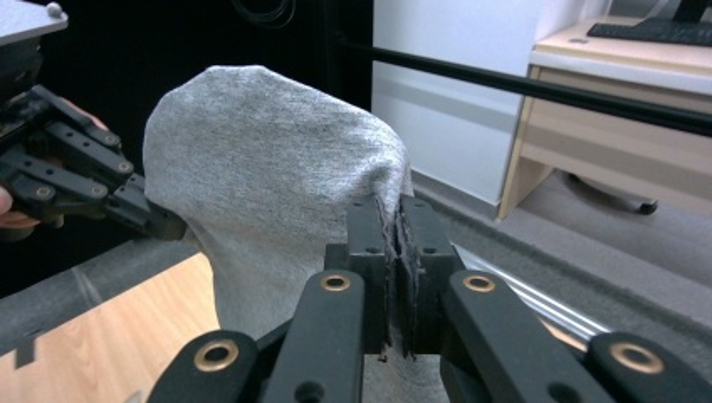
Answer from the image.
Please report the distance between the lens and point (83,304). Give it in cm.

130.2

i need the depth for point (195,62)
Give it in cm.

128.7

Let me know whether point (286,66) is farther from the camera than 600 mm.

Yep

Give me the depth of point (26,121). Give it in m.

0.194

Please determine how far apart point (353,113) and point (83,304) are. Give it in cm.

159.1

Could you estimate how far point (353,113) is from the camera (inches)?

4.4

